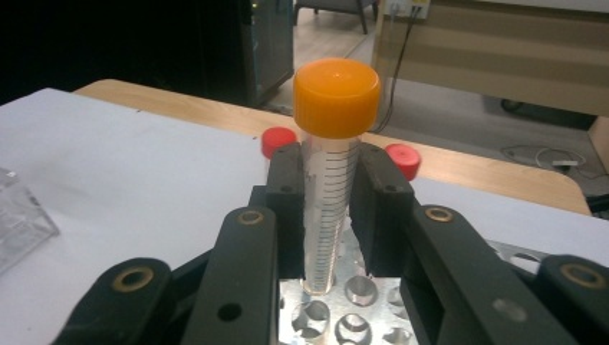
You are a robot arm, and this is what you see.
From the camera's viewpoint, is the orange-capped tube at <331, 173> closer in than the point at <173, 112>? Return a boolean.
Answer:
true
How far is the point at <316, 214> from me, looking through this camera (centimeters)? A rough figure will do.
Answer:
9
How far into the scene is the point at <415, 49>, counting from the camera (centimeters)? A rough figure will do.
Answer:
134
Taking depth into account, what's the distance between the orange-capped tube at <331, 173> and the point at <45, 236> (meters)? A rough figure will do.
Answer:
0.32
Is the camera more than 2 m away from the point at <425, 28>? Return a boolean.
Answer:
false
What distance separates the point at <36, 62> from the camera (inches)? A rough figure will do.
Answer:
36
